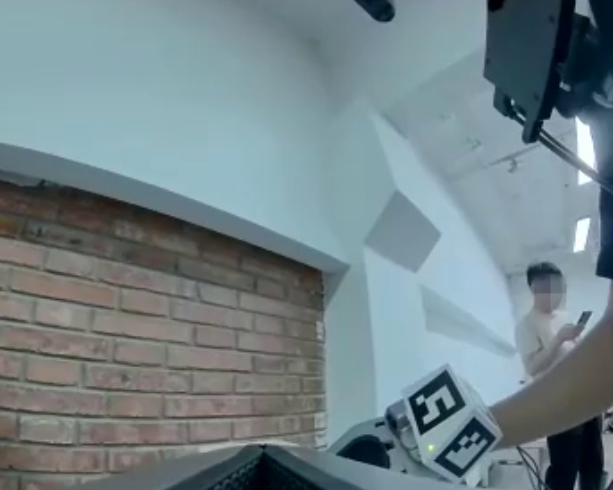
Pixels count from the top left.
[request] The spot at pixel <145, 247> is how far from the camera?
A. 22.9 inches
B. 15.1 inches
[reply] A
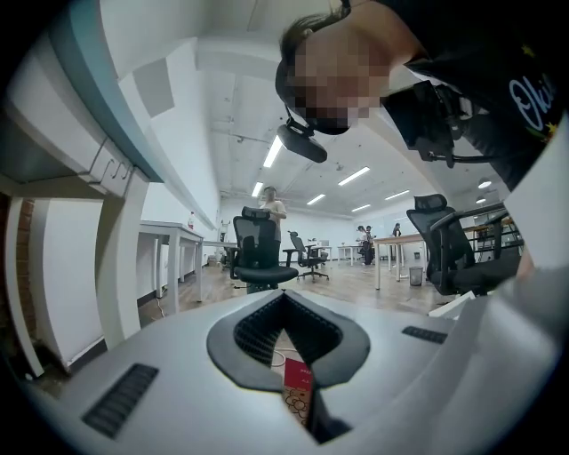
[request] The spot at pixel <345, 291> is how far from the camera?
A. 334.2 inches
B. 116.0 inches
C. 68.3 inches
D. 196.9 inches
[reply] C
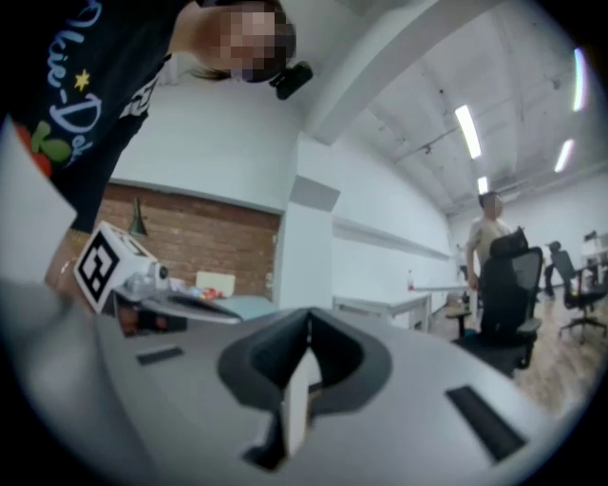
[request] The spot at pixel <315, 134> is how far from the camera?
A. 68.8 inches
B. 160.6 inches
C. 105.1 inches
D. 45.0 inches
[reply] D
